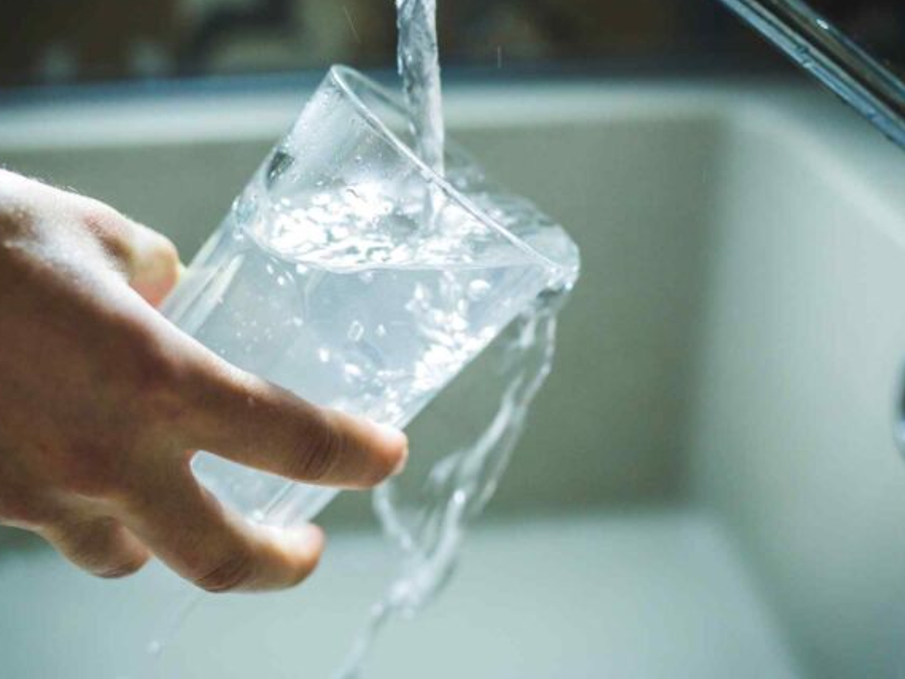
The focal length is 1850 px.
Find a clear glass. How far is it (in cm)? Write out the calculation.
Location: (358, 277)
Edge pixels: (193, 465), (463, 156)
Size in the image = sqrt((463 - 193)^2 + (465 - 156)^2) = 410 px
True size: about 10.5 cm
Depth = focal length * true size / size in the image = 1850 * 10.5 / 410 = 47.4 cm
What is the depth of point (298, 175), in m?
0.467
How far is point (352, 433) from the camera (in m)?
0.447
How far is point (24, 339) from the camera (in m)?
0.414
